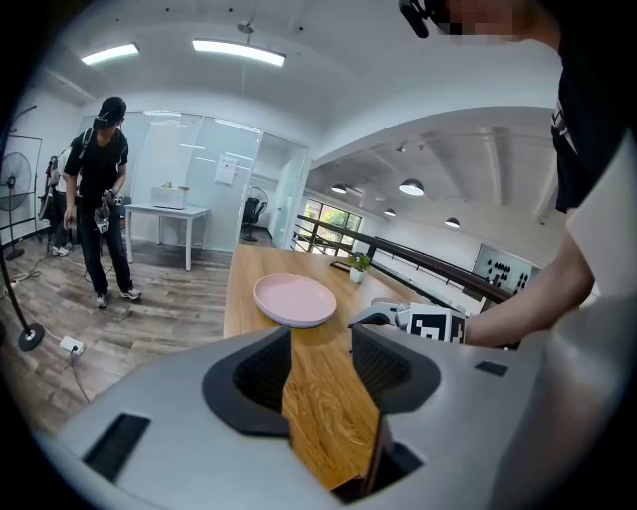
* **distance from point x=354, y=158 to the larger plate located at x=296, y=299:** 16.3ft.
* **measured depth of point x=354, y=158:** 13.6ft.
* **camera-to-point x=407, y=319 distance:** 0.6ft.
* **d_depth(point x=441, y=189, point x=291, y=171):** 2.6ft.
* **farther one between point x=349, y=202 and the larger plate located at x=296, y=299:** Point x=349, y=202.
* **camera range gap point x=343, y=175 over point x=380, y=159:** 5.6ft.
